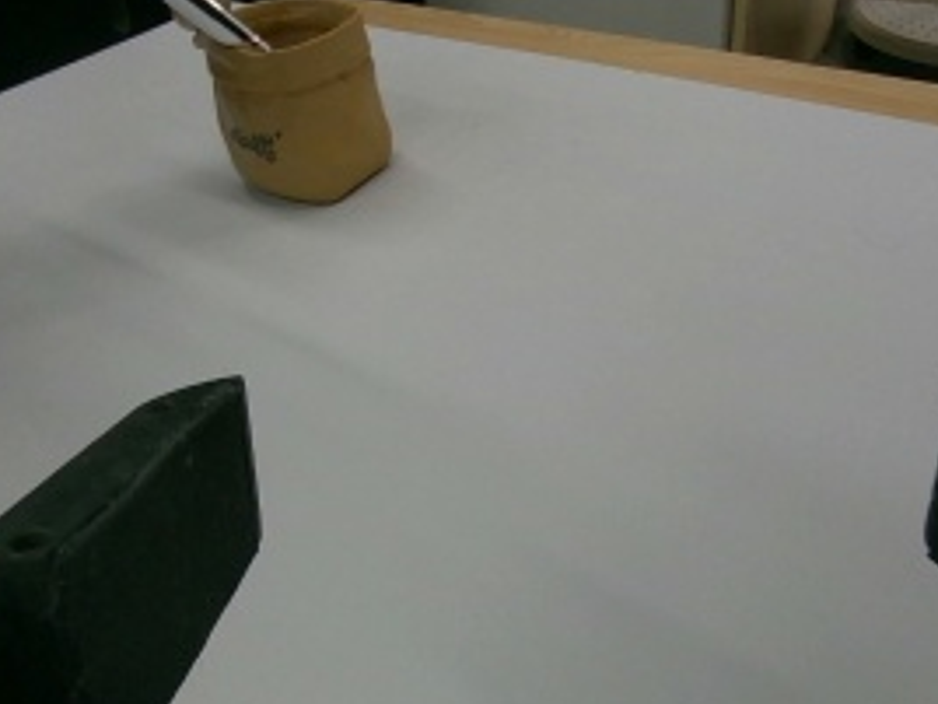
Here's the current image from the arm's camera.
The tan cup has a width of 3.1 inches.
